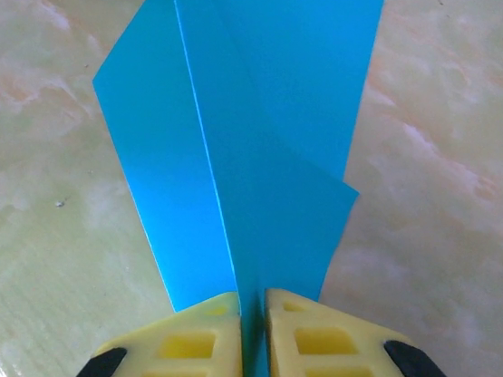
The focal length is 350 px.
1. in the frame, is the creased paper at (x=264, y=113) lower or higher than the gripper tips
higher
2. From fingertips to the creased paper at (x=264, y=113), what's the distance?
approximately 6.8 cm
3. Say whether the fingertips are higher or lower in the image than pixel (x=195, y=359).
higher
